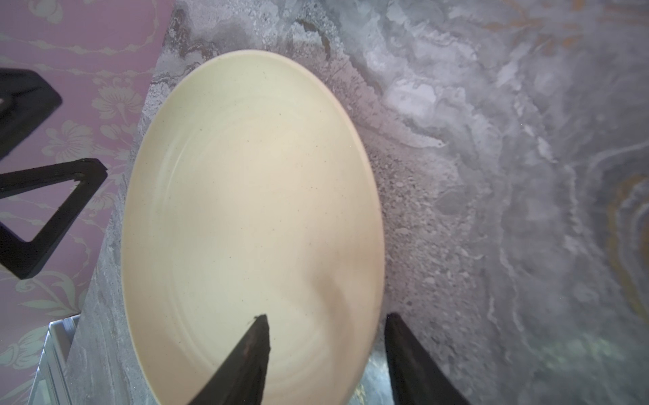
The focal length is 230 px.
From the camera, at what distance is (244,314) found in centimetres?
14.3

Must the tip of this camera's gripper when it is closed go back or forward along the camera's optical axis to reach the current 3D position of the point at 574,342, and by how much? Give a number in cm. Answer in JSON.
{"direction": "back", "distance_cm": 1.8}

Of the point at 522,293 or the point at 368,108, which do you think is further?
the point at 368,108

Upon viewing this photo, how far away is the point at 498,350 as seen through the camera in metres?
0.09

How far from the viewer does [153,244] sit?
17.8 cm

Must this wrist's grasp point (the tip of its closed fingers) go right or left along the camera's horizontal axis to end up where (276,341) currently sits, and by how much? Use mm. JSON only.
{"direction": "left", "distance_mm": 28}

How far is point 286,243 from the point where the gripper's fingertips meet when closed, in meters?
0.05

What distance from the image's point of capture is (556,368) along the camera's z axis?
0.08 meters

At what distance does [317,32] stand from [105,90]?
27.9cm

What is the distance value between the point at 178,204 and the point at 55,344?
33.0 centimetres

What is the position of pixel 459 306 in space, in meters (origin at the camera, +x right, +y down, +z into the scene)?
(0.055, 0.041, 0.094)

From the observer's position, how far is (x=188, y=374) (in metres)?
0.15

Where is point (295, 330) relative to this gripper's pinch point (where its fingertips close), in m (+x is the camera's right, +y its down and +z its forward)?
(-0.016, 0.016, 0.028)

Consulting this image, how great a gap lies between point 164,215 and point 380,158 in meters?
0.17

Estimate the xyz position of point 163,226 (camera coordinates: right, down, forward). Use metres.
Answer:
(-0.127, 0.020, 0.178)

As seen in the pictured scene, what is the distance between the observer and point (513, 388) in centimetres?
8.4

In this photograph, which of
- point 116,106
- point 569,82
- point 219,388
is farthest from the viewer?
point 116,106

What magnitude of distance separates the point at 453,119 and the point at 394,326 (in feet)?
0.28

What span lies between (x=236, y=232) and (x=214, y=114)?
77 mm

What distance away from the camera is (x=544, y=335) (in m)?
0.08

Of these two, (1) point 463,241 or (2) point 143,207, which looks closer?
(1) point 463,241

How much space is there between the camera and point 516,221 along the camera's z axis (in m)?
0.09

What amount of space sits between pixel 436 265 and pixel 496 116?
62 millimetres

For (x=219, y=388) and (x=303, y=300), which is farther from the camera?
(x=303, y=300)

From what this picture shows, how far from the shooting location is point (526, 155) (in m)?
0.09

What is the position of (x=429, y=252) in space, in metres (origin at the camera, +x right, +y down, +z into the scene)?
(0.046, 0.022, 0.100)

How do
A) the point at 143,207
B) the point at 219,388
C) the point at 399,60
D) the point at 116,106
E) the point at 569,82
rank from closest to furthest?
the point at 219,388
the point at 569,82
the point at 399,60
the point at 143,207
the point at 116,106
